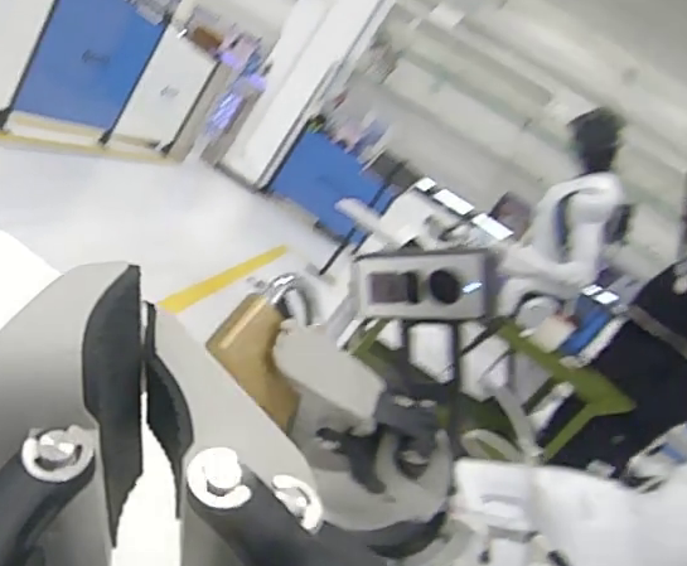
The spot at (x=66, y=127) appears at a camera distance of 407 cm.
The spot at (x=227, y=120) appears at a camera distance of 589 cm.
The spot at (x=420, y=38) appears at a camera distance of 638 cm.
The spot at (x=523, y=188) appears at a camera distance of 656 cm.
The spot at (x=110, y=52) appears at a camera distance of 405 cm.
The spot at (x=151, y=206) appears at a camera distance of 384 cm.
